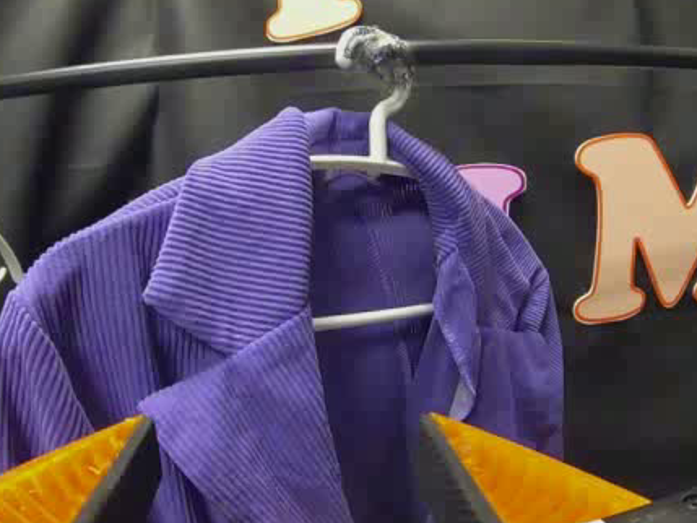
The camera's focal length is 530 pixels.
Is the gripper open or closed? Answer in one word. Open
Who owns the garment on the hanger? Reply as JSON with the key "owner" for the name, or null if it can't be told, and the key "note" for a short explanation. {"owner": null, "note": "The photo does not show who owns the garment."}
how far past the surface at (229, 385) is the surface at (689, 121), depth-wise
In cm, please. Approx. 39.7 cm
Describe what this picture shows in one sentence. A purple ribbed jacket hangs on a white hanger from a dark rod, in front of a black backdrop with letter cutouts, with orange and black gripper fingers at the bottom of the view.
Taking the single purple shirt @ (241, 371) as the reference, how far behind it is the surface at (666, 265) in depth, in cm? Approx. 42.6 cm
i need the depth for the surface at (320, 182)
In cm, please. Approx. 28.5 cm
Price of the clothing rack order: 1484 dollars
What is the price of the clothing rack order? The clothing rack order is priced at 1484 dollars.
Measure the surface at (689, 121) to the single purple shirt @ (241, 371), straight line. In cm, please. Approx. 68.7 cm
